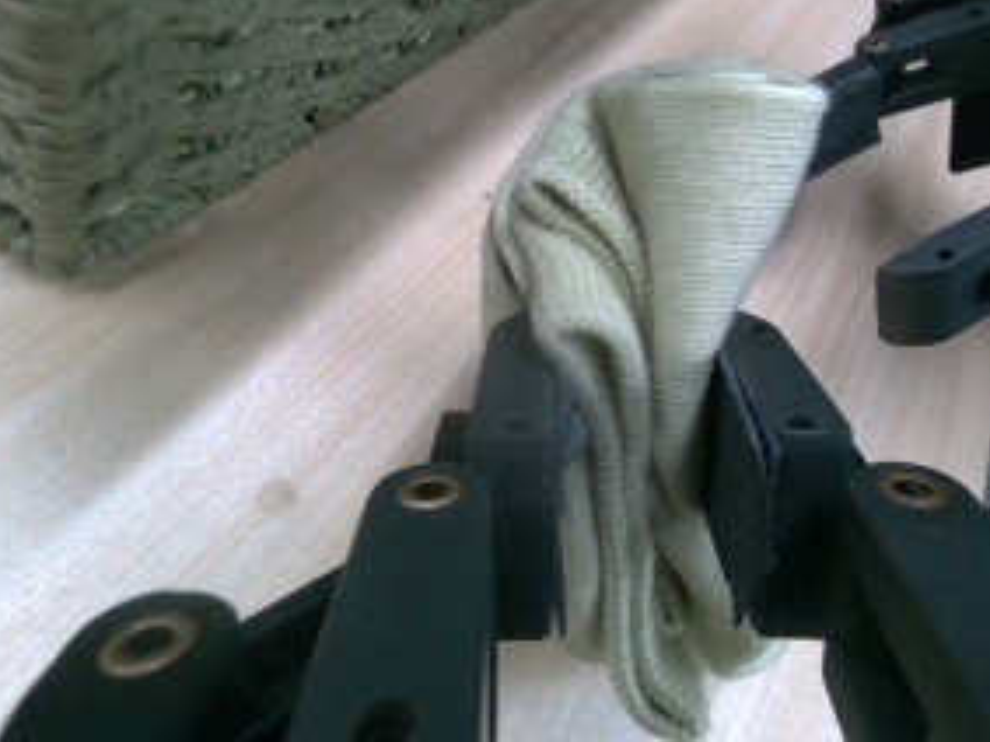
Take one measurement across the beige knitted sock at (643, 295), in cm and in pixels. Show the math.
Actual size ≈ 7.0 cm
Edges: (605, 655), (668, 63)
Size in pixels = √((668 - 605)² + (655 - 63)²) = 595 px
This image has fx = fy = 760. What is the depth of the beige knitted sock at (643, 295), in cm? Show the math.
Depth = focal length · actual size / size in pixels = 760 · 7.0 / 595 = 8.9 cm
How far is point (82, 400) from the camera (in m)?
0.119
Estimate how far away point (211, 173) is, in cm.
13.3
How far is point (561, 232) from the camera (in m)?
0.090
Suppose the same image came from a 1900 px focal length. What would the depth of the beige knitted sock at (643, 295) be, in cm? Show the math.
Depth = focal length · actual size / size in pixels = 1900 · 7.0 / 595 = 22.4 cm
